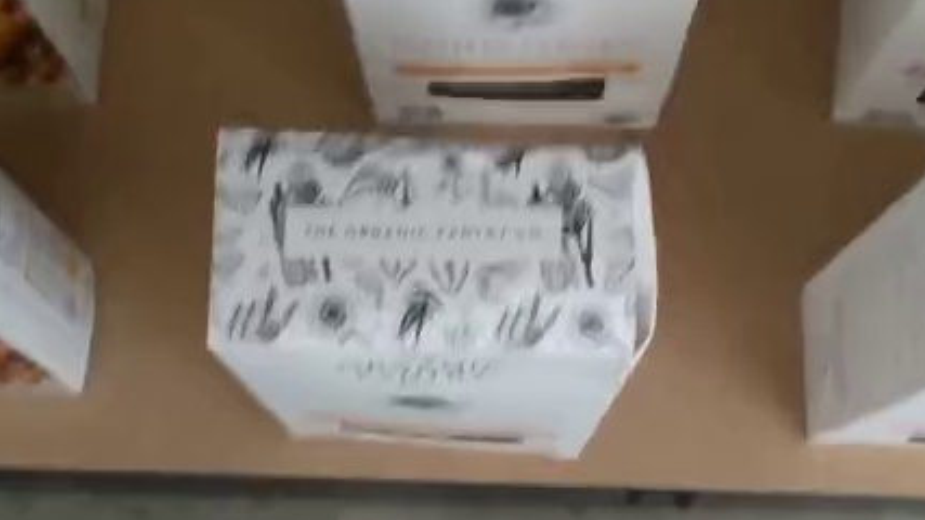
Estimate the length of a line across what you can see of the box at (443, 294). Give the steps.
Actual size ≈ 12.2 cm
Endpoints: (213, 284), (655, 304)
Apparent size = √((655 − 213)² + (304 − 284)²) = 442 px
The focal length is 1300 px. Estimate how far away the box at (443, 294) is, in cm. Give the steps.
Depth = focal length × actual size / apparent size = 1300 × 12.2 / 442 = 35.9 cm
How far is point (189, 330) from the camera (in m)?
0.549
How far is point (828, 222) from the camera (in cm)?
54.1
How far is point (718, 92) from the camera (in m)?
0.555
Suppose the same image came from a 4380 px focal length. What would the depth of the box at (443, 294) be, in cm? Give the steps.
Depth = focal length × actual size / apparent size = 4380 × 12.2 / 442 = 120.9 cm
